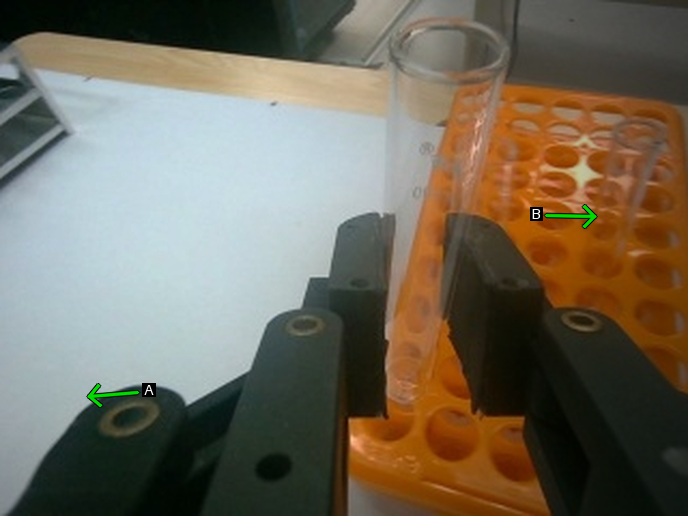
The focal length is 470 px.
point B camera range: 20.8 centimetres
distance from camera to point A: 24.1 centimetres
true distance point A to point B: 25.9 centimetres
